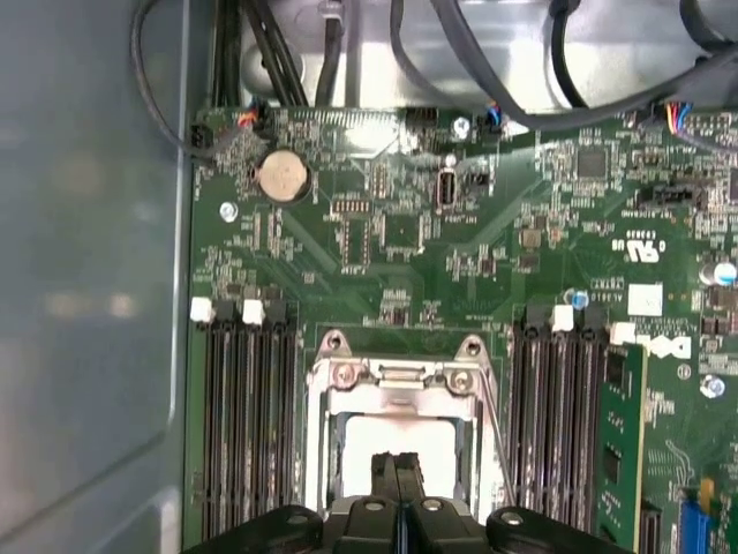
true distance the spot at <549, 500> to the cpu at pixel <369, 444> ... 7 centimeters
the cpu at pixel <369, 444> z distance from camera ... 18 centimeters
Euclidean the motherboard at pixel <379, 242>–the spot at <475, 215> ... 4 centimeters
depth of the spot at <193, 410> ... 19 centimeters
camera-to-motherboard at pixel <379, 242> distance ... 19 centimeters
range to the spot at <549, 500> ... 18 centimeters
